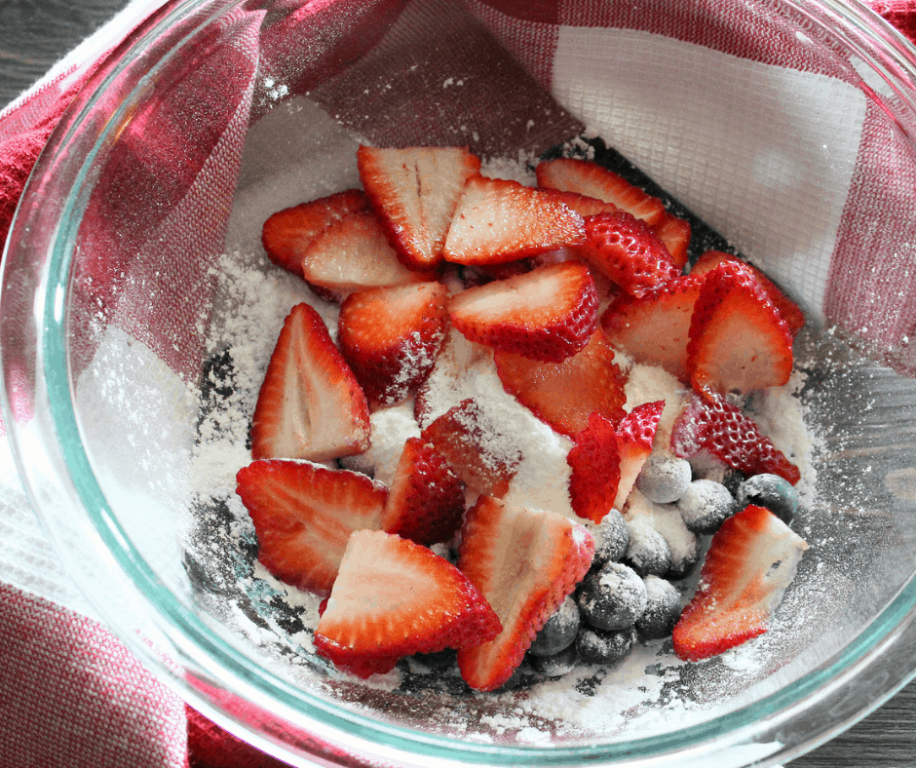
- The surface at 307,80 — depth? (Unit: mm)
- 307 mm
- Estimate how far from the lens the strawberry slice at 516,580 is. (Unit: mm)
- 273 mm
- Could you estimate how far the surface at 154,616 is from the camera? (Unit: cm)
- 25.5 cm
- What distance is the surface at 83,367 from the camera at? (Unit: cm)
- 26.9 cm
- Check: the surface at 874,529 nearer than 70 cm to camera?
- Yep
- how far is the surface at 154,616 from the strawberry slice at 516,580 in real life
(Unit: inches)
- 3.1 in
